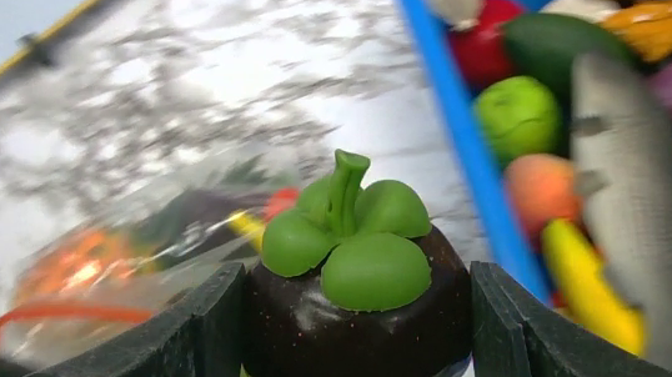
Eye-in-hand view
(1) If the yellow banana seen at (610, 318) were stacked directly on top of the green leaf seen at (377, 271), which way would the yellow banana have to shift sideways in the image: right or left?
Solution: Left
(2) A point one quarter of the way from the green leaf toward the yellow banana lies on which side of the green leaf, right or left?
Solution: Right
